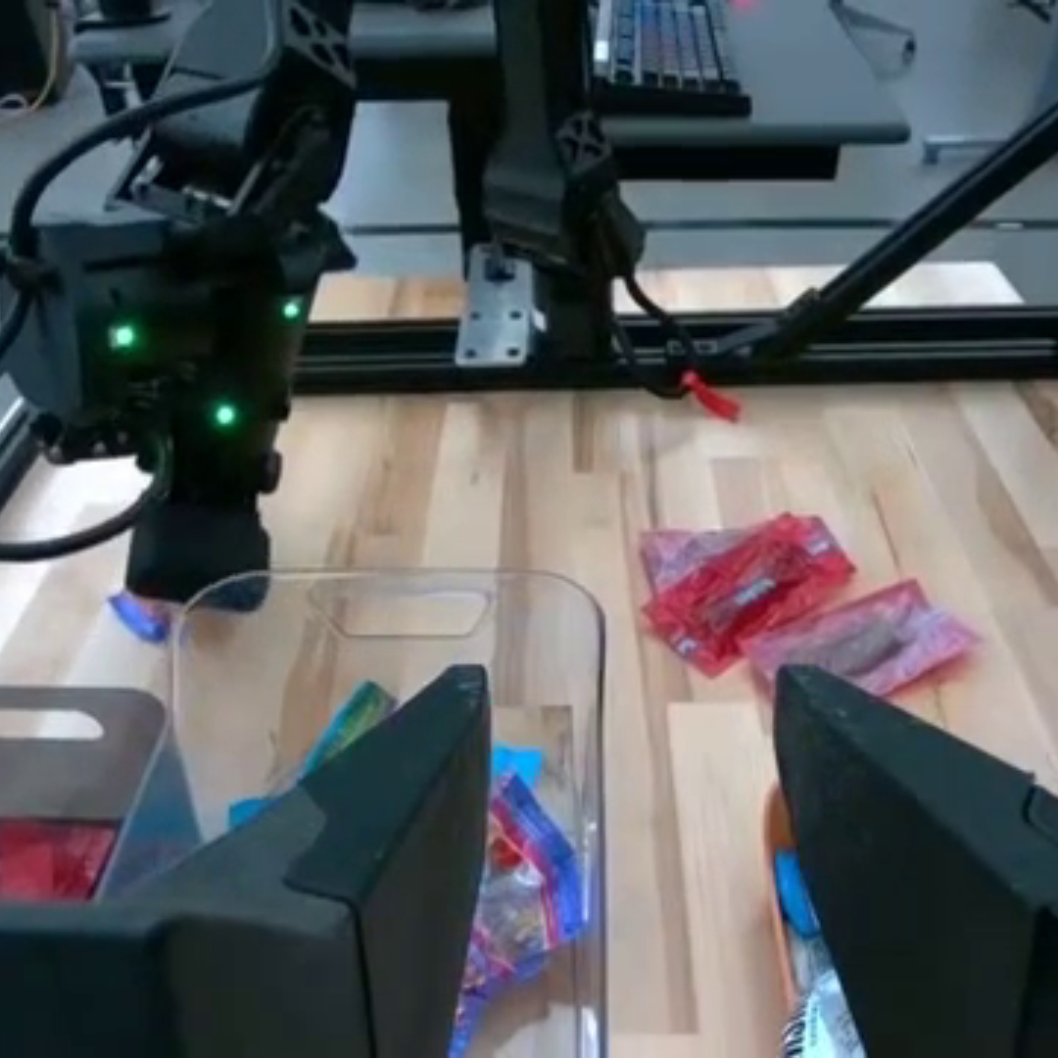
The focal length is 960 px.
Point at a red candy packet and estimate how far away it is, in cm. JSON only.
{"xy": [780, 571], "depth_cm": 51.3}
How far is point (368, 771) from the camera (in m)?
0.077
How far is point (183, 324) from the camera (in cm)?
37.7
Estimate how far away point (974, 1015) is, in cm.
6.6
